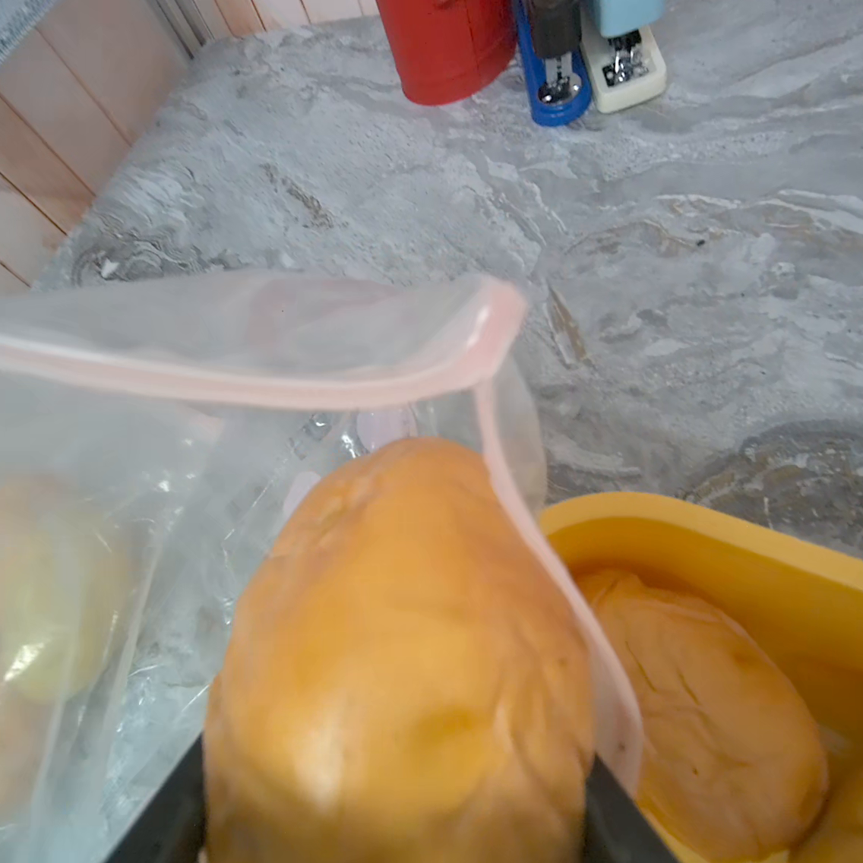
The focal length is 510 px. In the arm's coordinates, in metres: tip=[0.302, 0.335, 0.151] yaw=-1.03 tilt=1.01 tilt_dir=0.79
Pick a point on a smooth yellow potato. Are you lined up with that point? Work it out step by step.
Smooth yellow potato: pixel (400, 735)
Spot straight below the gripper: (392, 740)
Error right in the picture ≈ 0.014 m
Error up in the picture ≈ 0.000 m
Picture right, in the arm's axes = (cos(yaw), sin(yaw)) = (cos(-1.03), sin(-1.03)) = (0.515, -0.857)
Picture up, in the arm's axes = (-sin(yaw), cos(yaw)) = (0.857, 0.515)
Move = error right · picture right + error up · picture up = 0.014 · (0.515, -0.857) + 0.000 · (0.857, 0.515) = (0.007, -0.012) m
Target = tip + move = (0.302, 0.335) + (0.007, -0.012) = (0.309, 0.323) m
Distance to move = √(0.007² + (-0.012)²) = 0.014 m
Lined up (within 0.02 m)? 0.014 < 0.02, so yes
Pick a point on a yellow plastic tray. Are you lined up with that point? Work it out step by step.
Yellow plastic tray: pixel (841, 615)
Spot straight below the gripper: (392, 740)
Error right in the picture ≈ 0.101 m
Error up in the picture ≈ 0.029 m
Picture right, in the arm's axes = (cos(yaw), sin(yaw)) = (cos(-1.03), sin(-1.03)) = (0.515, -0.857)
Picture up, in the arm's axes = (-sin(yaw), cos(yaw)) = (0.857, 0.515)
Move = error right · picture right + error up · picture up = 0.101 · (0.515, -0.857) + 0.029 · (0.857, 0.515) = (0.077, -0.072) m
Target = tip + move = (0.302, 0.335) + (0.077, -0.072) = (0.379, 0.263) m
Distance to move = √(0.077² + (-0.072)²) = 0.105 m
Lined up (within 0.02 m)? 0.105 ≥ 0.02, so no
